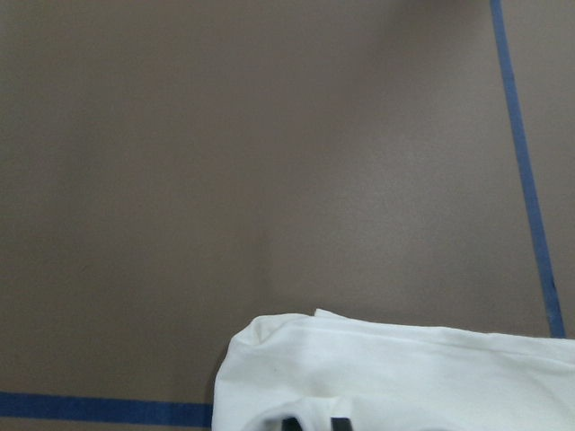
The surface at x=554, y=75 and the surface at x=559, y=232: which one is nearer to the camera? The surface at x=559, y=232
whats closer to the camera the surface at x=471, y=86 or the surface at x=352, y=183 The surface at x=352, y=183
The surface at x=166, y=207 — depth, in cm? 23.2 cm
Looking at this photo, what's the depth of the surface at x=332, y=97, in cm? 28.1 cm
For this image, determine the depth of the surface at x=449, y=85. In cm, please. 30.2 cm
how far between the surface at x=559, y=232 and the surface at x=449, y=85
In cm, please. 12.4 cm
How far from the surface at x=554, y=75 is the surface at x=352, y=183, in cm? 20.1 cm
